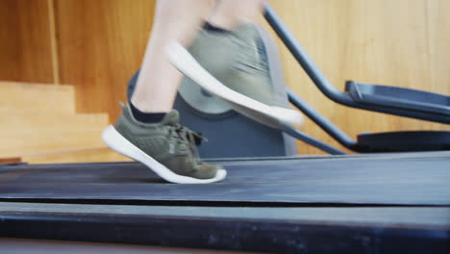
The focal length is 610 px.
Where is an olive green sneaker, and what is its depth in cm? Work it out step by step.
Location: (162, 148)
Opposite edges: (110, 125), (223, 178)
Size in pixels = √((223 - 110)² + (178 - 125)²) = 125 px
True size ≈ 26.9 cm
Depth = focal length × true size / size in pixels = 610 × 26.9 / 125 = 131.3 cm
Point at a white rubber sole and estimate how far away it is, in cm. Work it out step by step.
Location: (229, 93)
Opposite edges: (167, 54), (299, 125)
Size in pixels = √((299 - 167)² + (125 - 54)²) = 150 px
True size ≈ 29.6 cm
Depth = focal length × true size / size in pixels = 610 × 29.6 / 150 = 120.4 cm
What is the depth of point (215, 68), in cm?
121.9
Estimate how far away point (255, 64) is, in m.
1.205
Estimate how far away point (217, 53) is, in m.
1.212
